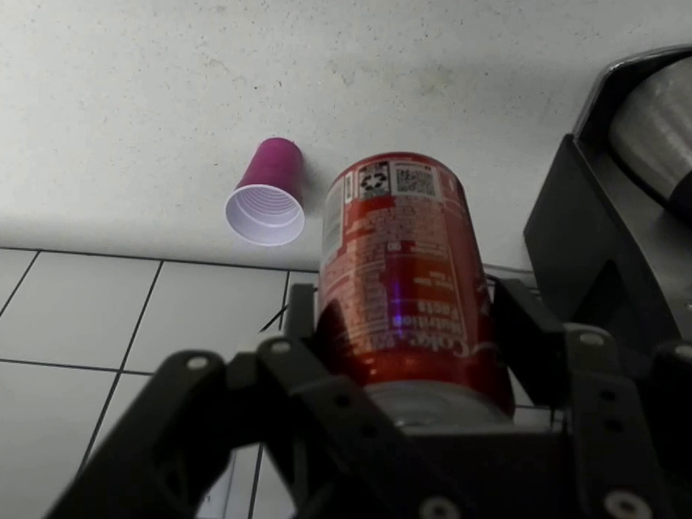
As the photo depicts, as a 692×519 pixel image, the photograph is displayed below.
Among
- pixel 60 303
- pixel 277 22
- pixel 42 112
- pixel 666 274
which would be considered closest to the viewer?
pixel 666 274

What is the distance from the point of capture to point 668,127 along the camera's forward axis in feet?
1.724

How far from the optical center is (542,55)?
22.11 inches

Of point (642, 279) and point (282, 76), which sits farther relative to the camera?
point (282, 76)

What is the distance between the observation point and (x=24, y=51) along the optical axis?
1.868 ft

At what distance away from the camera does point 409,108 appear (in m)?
0.610

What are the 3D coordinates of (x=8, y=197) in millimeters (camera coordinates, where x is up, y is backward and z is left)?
(91, -733, 492)

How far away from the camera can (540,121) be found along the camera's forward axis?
0.618 meters

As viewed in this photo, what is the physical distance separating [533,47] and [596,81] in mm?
81

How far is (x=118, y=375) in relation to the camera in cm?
67.6

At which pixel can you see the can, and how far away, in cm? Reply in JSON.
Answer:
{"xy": [401, 251], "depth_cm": 15.4}

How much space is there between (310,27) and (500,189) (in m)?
0.318

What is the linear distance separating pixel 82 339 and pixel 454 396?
70.5 centimetres

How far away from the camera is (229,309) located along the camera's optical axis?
30.10 inches

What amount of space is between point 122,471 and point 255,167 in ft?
1.744

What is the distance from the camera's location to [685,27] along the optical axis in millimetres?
538

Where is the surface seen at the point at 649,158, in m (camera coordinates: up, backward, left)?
(0.100, -0.539, -0.296)

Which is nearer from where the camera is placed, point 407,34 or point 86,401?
point 407,34
